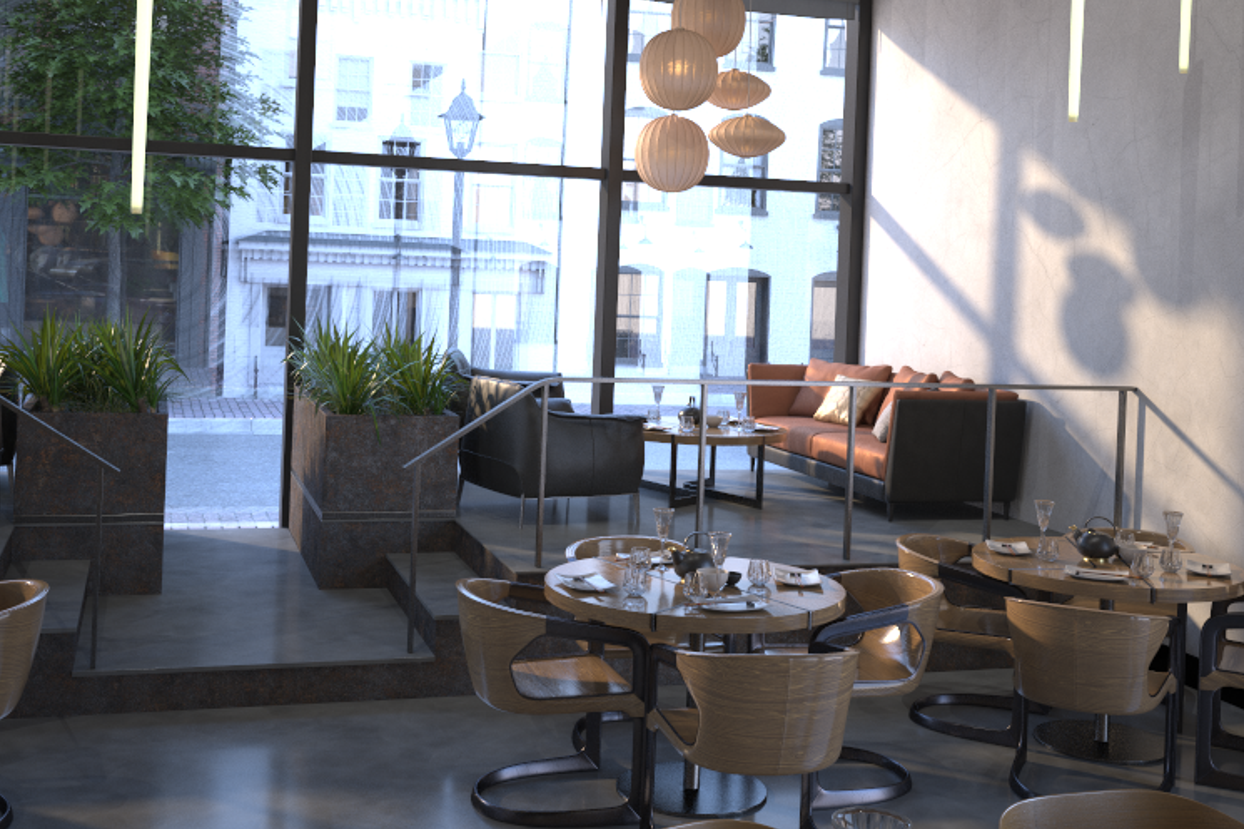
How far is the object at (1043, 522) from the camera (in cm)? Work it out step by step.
Opposite edges: (1043, 499), (1043, 558)
Physical size ≈ 25.1 cm
Size in the image = 558 - 499 = 59 px
Focal length ≈ 1480 px
Depth = focal length * physical size / size in the image = 1480 * 25.1 / 59 = 629.6 cm
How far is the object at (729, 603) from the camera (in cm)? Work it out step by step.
Opposite edges: (691, 605), (768, 601)
Physical size ≈ 26.0 cm
Size in the image = sqrt((768 - 691)^2 + (605 - 601)^2) = 77 px
Depth = focal length * physical size / size in the image = 1480 * 26.0 / 77 = 499.7 cm
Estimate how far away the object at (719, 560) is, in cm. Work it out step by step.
Opposite edges: (717, 530), (717, 593)
Physical size ≈ 21.7 cm
Size in the image = 593 - 530 = 63 px
Depth = focal length * physical size / size in the image = 1480 * 21.7 / 63 = 509.8 cm
